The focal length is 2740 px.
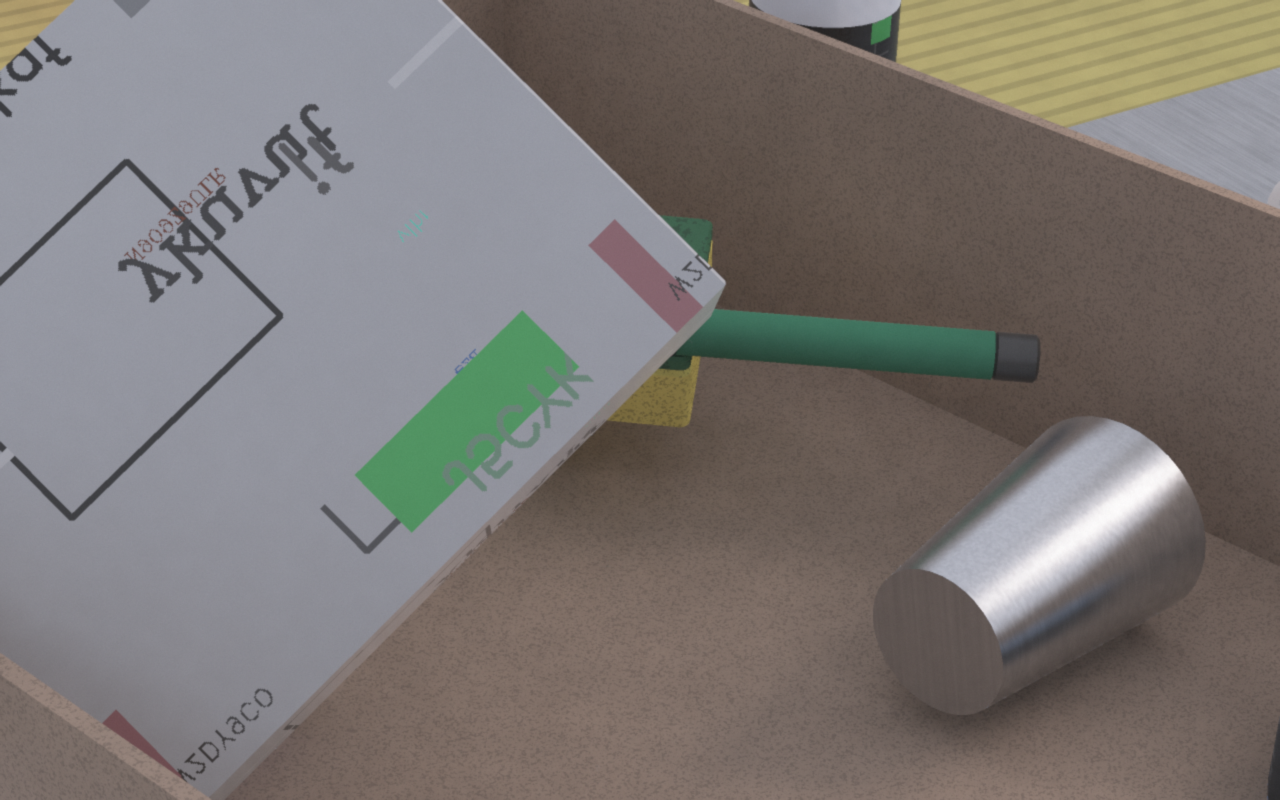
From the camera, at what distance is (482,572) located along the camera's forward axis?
0.85 meters

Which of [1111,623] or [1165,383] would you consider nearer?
[1111,623]

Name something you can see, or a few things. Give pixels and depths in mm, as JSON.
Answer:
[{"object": "marker", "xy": [866, 346], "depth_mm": 841}]

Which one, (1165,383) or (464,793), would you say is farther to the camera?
(1165,383)

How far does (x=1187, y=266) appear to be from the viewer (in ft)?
2.77

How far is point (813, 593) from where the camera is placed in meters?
0.84

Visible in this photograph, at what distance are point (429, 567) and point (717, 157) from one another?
312mm

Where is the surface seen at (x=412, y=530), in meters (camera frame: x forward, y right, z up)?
(0.693, -0.058, -0.033)

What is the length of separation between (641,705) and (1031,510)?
12.6cm

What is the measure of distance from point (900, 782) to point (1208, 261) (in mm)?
193

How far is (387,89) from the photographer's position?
27.79 inches

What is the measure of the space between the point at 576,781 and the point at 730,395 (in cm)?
21.2

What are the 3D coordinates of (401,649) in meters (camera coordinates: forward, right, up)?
(0.815, -0.071, -0.074)

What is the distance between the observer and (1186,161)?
111.3 centimetres

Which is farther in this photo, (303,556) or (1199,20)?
(1199,20)

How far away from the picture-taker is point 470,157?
70.5cm

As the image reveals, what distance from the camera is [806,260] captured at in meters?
0.95

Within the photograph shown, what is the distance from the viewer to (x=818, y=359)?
0.84m
